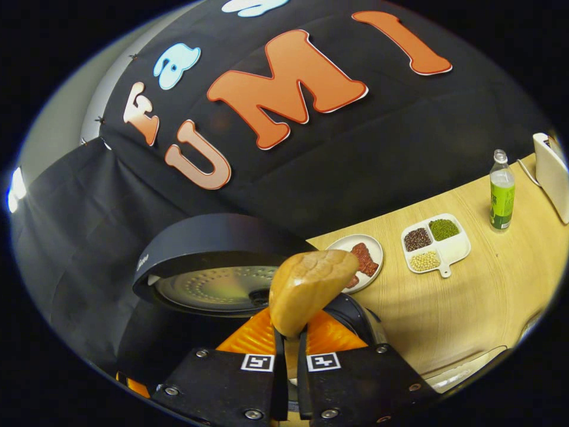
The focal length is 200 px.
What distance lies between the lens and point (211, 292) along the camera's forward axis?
21.5 cm

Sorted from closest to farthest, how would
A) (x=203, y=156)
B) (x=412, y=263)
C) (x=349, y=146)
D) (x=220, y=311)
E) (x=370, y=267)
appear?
1. (x=220, y=311)
2. (x=412, y=263)
3. (x=370, y=267)
4. (x=349, y=146)
5. (x=203, y=156)

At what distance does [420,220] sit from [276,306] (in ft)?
1.620

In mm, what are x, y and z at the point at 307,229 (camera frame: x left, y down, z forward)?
(-88, 71, 723)

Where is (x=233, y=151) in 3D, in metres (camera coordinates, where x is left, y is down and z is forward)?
(0.160, -0.222, 0.556)

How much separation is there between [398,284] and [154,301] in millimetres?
445

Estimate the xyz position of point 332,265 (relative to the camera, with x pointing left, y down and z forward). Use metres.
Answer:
(-0.022, 0.027, 0.084)

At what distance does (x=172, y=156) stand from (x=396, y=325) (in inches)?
35.08

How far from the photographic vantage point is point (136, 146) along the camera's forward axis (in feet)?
1.924

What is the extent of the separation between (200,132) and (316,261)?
24.20 inches

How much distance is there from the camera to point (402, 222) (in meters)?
0.461

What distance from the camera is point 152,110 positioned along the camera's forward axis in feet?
1.524

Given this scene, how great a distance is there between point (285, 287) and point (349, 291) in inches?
14.91

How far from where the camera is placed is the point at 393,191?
0.501 m

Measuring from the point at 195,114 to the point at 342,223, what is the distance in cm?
65.0

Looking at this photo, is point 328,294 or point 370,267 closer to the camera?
point 328,294

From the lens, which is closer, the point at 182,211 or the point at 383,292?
the point at 383,292

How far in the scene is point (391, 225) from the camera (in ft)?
1.589

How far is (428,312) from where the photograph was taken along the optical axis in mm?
230

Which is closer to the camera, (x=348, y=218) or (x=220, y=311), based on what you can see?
(x=220, y=311)

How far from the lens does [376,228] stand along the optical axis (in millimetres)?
516

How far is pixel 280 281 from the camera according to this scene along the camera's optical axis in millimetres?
88

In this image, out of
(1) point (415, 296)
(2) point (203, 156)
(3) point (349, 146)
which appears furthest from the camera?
(2) point (203, 156)
